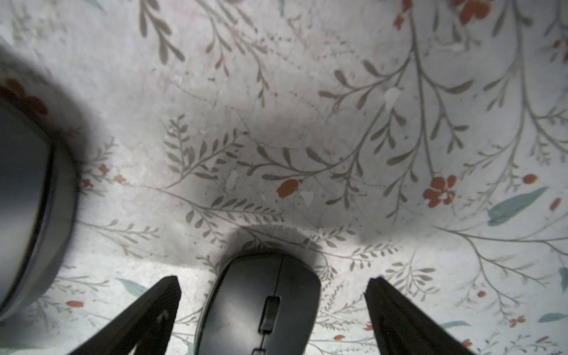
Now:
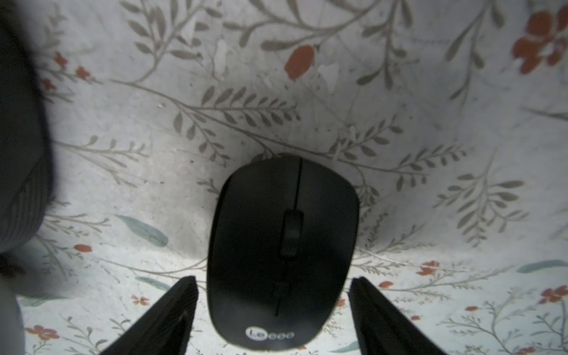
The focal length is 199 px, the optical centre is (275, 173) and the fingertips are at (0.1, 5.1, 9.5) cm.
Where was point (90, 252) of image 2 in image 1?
[81, 307]
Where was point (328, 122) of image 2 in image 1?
[304, 224]
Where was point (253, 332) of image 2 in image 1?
out of view
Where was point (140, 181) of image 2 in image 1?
[147, 253]
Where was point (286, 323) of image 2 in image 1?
out of view
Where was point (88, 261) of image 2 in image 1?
[76, 315]
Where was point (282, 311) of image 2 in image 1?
out of view
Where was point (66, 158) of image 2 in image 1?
[84, 233]
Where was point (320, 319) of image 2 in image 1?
out of view
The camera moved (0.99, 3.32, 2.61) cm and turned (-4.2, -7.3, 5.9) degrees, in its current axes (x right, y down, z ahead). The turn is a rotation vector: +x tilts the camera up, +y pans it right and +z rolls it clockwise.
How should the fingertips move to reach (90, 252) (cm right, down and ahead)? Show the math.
Same point in image 1: (81, 307)
Lens distortion: small
Corrected for the turn = (81, 307) rotated by (4.2, 7.3, -5.9) degrees = (144, 290)
Disparity in x = 144 - 90 = 54 px
Pixels from centre = 144 - 275 = -131 px
Depth = (focal length × move right - pixels from centre × move ahead) / disparity = (199 × 0.99 - (-131) × 2.61) / 54 = (197.01 - (-341.91)) / 54 = 538.92 / 54 = 10.0 cm
Right of the camera ≈ -9.2 cm
Down from the camera ≈ 3.7 cm
Offset = (right, down, depth) - fingertips = (-9.2, 3.7, 10.0) - (0.1, 5.1, 9.5) = (-9.3, -1.4, 0.5) cm
Is that point where the fingertips would close? no
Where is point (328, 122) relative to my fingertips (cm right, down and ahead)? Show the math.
Same point in image 1: (304, 224)
Lens distortion: small, but non-square pixels can throw off triangulation
Estimated depth ≈ 7.7 cm
Right of the camera ≈ 2.1 cm
Down from the camera ≈ -1.8 cm
Offset = (right, down, depth) - fingertips = (2.1, -1.8, 7.7) - (0.1, 5.1, 9.5) = (2.0, -6.9, -1.8) cm
Is that point where the fingertips would close? no
